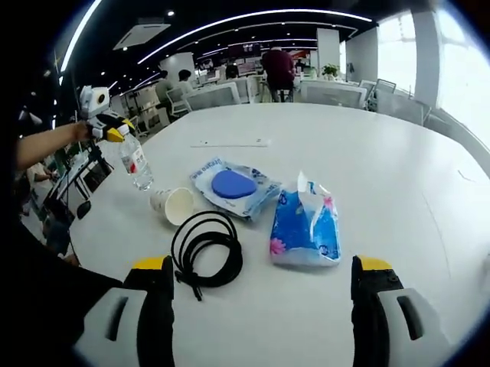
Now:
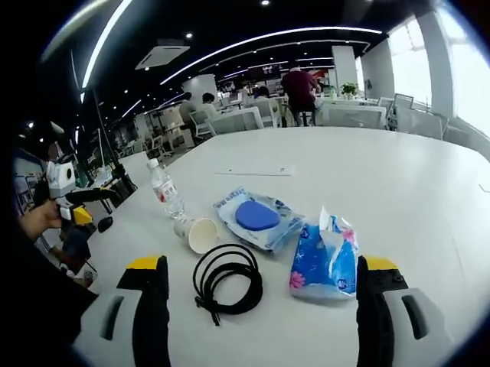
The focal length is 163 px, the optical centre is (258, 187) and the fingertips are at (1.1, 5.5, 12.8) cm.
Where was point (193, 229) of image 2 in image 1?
[169, 200]
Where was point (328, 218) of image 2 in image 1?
[306, 183]
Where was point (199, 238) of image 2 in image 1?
[175, 210]
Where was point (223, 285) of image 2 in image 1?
[202, 256]
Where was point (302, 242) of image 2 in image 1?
[281, 208]
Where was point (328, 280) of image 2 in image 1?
[310, 244]
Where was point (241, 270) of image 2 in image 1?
[220, 239]
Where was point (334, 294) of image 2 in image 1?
[317, 259]
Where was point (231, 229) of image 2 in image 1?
[208, 198]
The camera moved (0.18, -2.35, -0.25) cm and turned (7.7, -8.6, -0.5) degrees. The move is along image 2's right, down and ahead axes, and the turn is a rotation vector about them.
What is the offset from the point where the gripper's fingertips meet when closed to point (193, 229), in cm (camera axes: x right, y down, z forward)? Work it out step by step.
Match in image 1: (169, 200)
Lens distortion: too large to triangulate
Depth by eye ~ 30.0 cm
Right of the camera ~ -13.0 cm
Down from the camera ~ 8.6 cm
From the fingertips = (right, down, depth) - fingertips = (-13.0, 8.6, 30.0) - (1.1, 5.5, 12.8) = (-14.1, 3.1, 17.2) cm
Between the fingers? no
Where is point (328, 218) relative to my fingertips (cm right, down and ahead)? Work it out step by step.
Match in image 1: (306, 183)
Lens distortion: too large to triangulate
Depth by eye ~ 25.7 cm
Right of the camera ~ 12.0 cm
Down from the camera ~ 5.3 cm
From the fingertips = (right, down, depth) - fingertips = (12.0, 5.3, 25.7) - (1.1, 5.5, 12.8) = (10.9, -0.2, 12.9) cm
Between the fingers? no
